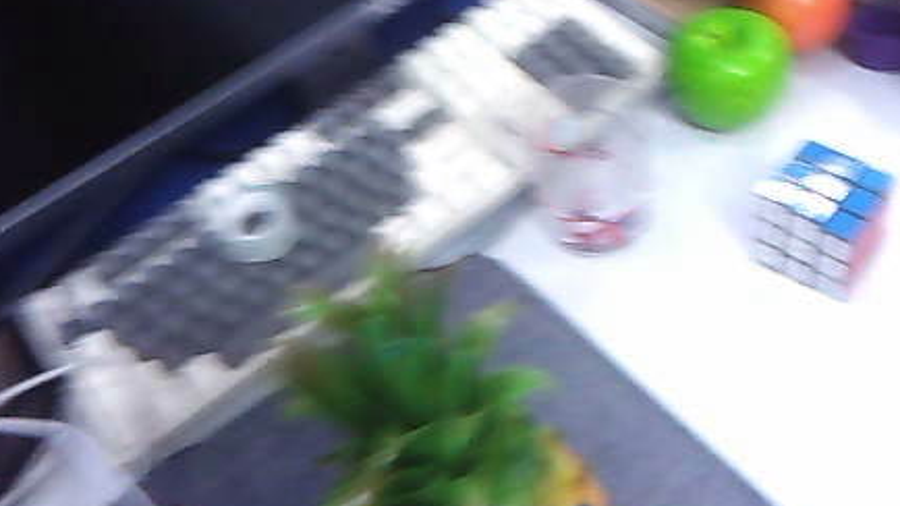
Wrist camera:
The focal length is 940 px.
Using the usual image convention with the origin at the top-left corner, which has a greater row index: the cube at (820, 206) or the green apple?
The cube.
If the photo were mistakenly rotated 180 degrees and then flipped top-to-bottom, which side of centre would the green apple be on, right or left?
Left.
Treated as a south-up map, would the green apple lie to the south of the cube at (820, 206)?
Yes.
